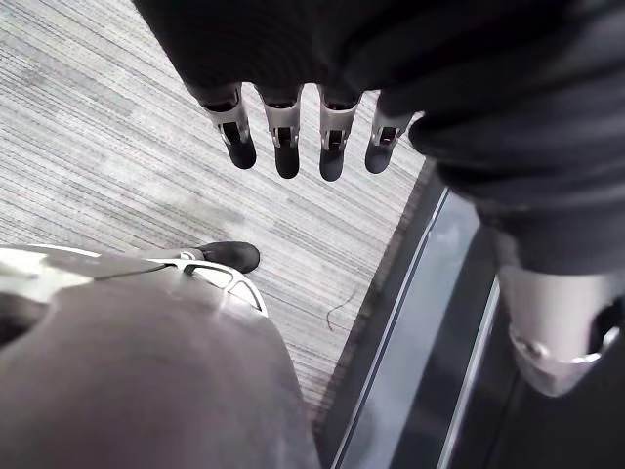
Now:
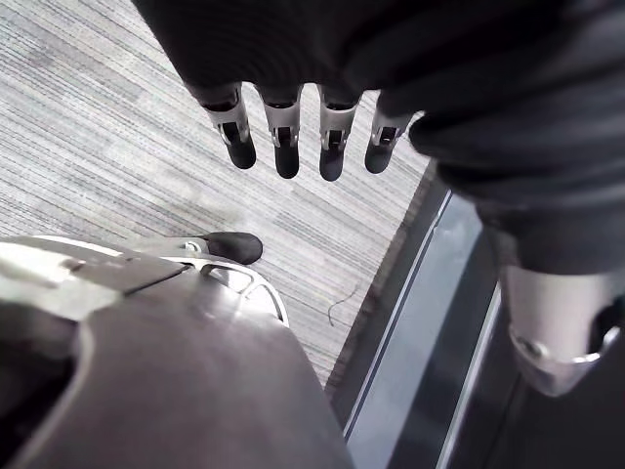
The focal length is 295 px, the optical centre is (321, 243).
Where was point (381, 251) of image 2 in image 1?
[377, 255]
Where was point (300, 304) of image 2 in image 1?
[298, 310]
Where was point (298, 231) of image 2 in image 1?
[294, 238]
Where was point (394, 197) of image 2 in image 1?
[389, 202]
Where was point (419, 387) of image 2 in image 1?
[418, 389]
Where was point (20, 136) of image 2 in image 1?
[16, 155]
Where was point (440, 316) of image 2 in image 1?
[437, 318]
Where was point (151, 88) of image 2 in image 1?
[144, 102]
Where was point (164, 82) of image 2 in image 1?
[157, 96]
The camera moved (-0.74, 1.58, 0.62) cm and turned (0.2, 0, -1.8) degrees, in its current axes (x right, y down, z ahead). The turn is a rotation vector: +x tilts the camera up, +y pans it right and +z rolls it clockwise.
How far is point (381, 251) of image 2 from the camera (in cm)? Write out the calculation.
In image 1: (377, 255)
Lens distortion: small
With the camera's turn undone = (377, 255) rotated by (-0.2, 0, 1.8) degrees = (377, 258)
Shift in y = 258 - 251 = 7 px, too small to triangulate
Depth ≈ 66.4 cm
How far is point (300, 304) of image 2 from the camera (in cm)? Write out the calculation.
In image 1: (298, 310)
Lens distortion: small
With the camera's turn undone = (298, 310) rotated by (-0.2, 0, 1.8) degrees = (296, 310)
Shift in y = 310 - 304 = 6 px, too small to triangulate
Depth ≈ 60.7 cm
